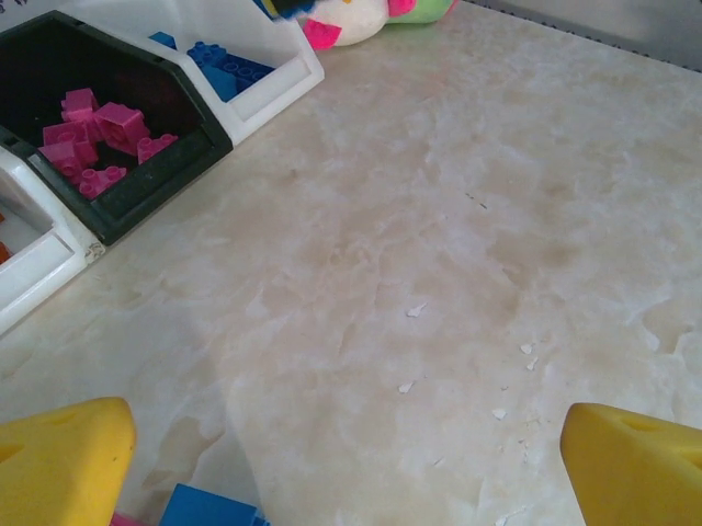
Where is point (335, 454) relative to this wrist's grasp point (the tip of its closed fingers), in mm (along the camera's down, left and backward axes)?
(66, 5, -137)

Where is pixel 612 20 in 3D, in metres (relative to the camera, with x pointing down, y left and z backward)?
(-0.307, -0.335, -0.532)

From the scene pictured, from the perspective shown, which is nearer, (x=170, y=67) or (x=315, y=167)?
(x=170, y=67)

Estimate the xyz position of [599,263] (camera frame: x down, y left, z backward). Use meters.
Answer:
(-0.002, -0.184, -0.308)

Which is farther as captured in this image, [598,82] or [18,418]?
[598,82]

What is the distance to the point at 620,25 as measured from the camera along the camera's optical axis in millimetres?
531

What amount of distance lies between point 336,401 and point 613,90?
1.395 ft

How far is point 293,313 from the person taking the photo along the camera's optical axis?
279 millimetres

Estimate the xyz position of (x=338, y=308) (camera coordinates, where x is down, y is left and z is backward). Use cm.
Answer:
(2.7, 0.3, -28.2)

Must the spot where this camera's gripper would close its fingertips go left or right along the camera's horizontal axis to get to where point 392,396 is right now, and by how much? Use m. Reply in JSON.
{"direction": "right", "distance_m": 0.027}

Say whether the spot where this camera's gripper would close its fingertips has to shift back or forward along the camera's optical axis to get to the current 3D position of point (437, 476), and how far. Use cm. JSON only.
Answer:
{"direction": "forward", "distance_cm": 13.1}

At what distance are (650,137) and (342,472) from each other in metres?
0.401

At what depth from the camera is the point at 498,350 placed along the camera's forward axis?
0.878 ft

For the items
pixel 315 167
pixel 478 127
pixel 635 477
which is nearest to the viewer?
pixel 635 477

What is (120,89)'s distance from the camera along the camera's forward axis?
349mm

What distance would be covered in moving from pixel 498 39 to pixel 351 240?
1.131ft

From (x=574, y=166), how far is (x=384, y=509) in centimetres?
31.4

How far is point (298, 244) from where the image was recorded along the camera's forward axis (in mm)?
312

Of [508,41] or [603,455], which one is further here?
[508,41]

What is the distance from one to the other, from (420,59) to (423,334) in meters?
0.328

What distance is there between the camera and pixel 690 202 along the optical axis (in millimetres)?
346

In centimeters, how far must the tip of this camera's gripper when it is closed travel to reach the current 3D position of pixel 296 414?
15.9

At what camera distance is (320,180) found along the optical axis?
13.80 inches

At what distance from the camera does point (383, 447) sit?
233mm

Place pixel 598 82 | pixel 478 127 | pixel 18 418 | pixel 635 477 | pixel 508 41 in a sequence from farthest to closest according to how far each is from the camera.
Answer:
pixel 508 41, pixel 598 82, pixel 478 127, pixel 18 418, pixel 635 477

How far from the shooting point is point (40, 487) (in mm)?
68

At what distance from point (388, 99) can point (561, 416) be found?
31.3 cm
